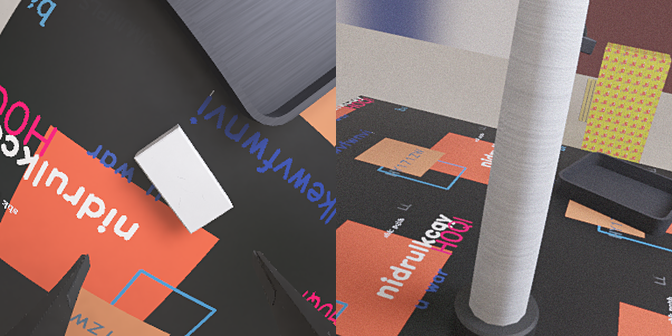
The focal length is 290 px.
[request] Of the block @ (183, 179) and pixel (118, 214), which one is farther from the camera?
[reply] Pixel (118, 214)
[request] Pixel (173, 178) — depth?
[reply] 20.7 centimetres
[request] Check whether the distance from the camera to pixel (181, 88) exceeds 47 centimetres. (yes/no)
[reply] No
[request] From this vantage point, how far off is pixel (174, 319)?
[reply] 26.9 centimetres
[request] Depth reading at pixel (221, 205)?
[reply] 21.2 centimetres
[request] please estimate depth for pixel (10, 105)
[reply] 21.8 centimetres
